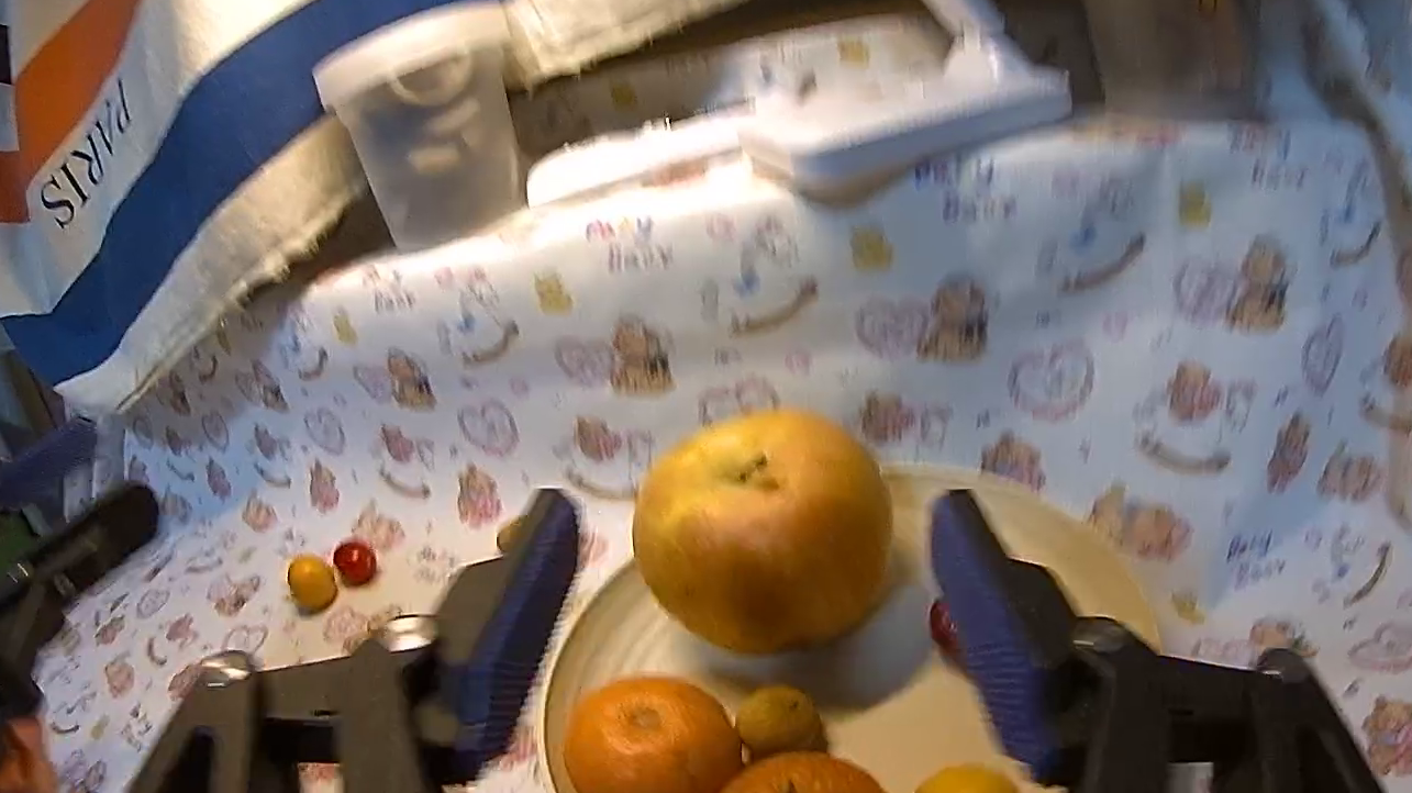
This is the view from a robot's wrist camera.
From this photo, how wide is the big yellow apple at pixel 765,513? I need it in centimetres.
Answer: 8.1 centimetres
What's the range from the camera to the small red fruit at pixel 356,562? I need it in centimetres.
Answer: 29.5 centimetres
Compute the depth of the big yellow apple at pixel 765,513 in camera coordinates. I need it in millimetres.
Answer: 187 millimetres
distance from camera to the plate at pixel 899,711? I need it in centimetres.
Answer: 18.7 centimetres
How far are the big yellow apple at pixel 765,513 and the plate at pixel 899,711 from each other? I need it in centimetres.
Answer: 8.2 centimetres
